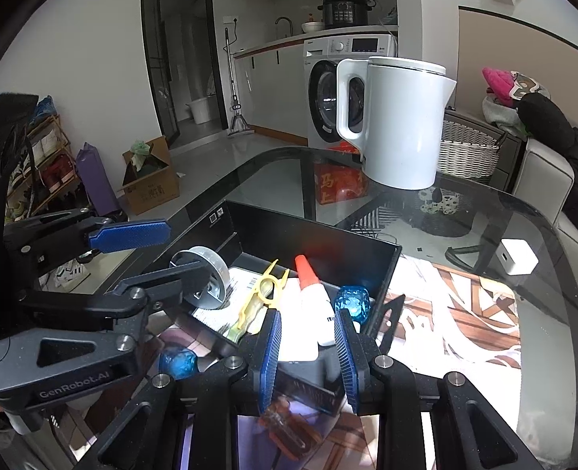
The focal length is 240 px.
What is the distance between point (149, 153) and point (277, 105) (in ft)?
3.601

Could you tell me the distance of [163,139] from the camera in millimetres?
1391

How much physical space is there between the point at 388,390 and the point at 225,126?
264.0cm

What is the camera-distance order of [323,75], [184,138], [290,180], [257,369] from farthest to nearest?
[184,138], [323,75], [290,180], [257,369]

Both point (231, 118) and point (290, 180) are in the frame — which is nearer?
point (290, 180)

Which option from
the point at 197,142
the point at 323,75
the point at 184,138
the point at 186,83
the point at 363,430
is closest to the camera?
the point at 363,430

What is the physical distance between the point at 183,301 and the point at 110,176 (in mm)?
1707

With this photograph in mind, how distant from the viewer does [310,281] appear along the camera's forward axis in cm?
20.3

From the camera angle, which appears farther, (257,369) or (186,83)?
(186,83)

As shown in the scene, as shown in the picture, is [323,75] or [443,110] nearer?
[443,110]

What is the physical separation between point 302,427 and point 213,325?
10.9 centimetres

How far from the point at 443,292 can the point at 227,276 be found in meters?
0.211

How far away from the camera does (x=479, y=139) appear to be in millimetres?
789

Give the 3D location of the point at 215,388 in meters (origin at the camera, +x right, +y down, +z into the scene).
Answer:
(-0.024, 0.047, 0.063)

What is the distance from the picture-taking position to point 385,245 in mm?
172

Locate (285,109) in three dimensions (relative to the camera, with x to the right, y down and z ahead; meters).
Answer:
(-0.040, -1.002, 1.751)

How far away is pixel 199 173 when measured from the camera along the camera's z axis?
1657 mm

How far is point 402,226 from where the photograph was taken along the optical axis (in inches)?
11.89

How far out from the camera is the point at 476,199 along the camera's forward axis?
1.128 ft

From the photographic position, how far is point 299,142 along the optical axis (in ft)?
5.972

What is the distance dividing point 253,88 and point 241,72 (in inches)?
10.49

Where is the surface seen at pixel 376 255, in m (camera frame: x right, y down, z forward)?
(0.068, 0.015, 0.181)

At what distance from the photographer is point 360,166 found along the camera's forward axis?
45.9 cm
